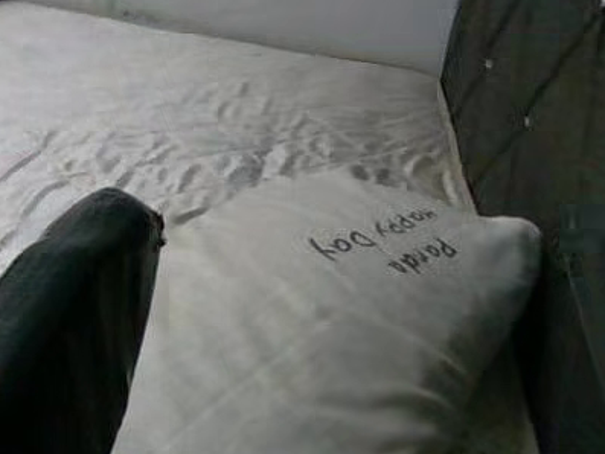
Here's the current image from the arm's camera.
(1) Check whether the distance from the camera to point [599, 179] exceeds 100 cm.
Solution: No.
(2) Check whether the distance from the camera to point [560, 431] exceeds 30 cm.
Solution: Yes.
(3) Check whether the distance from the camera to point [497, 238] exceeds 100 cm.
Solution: No.
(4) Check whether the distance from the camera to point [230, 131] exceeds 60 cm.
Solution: Yes.
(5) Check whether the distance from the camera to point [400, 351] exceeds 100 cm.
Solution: No.
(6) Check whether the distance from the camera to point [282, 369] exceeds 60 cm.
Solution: No.
